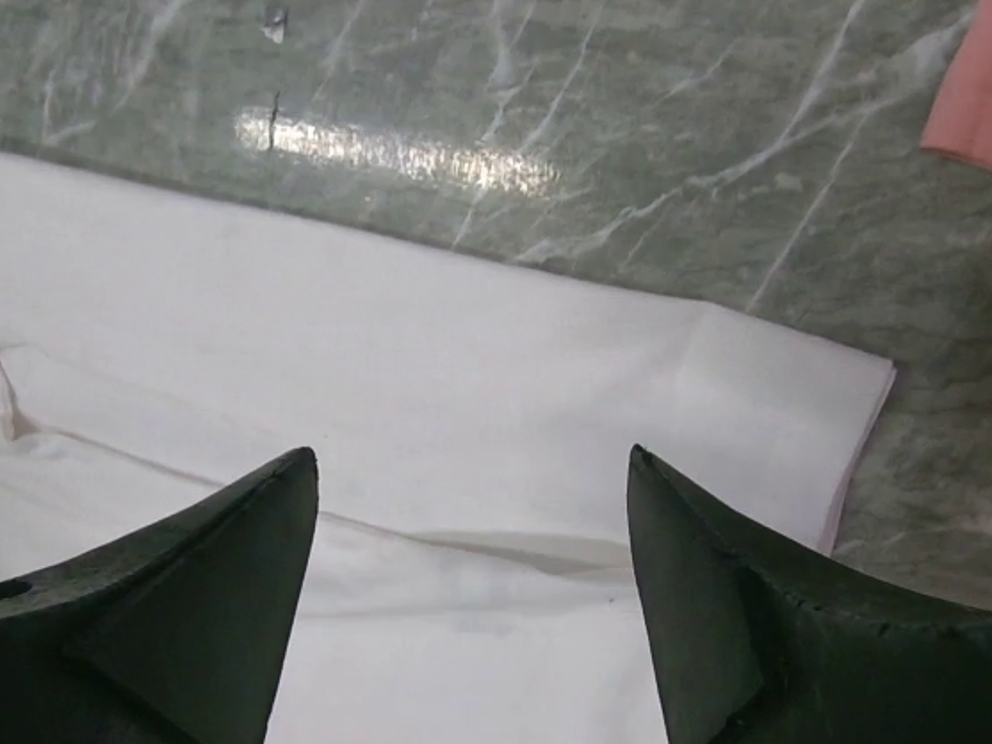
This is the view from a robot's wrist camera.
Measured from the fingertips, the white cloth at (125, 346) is 0.231 m away.
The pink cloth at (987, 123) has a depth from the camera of 0.220 m.
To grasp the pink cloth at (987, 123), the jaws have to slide right.
